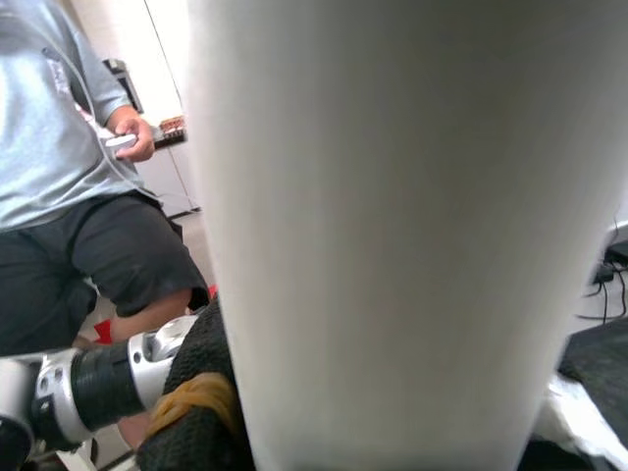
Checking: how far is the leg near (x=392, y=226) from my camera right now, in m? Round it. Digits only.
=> 0.05
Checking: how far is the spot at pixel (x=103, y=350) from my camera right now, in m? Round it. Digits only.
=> 0.29
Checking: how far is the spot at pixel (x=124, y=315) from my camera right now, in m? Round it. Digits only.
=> 0.82
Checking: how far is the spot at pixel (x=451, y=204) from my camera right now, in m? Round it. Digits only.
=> 0.05
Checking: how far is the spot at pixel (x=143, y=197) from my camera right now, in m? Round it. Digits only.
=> 0.98
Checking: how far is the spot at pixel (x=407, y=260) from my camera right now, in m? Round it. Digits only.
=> 0.05
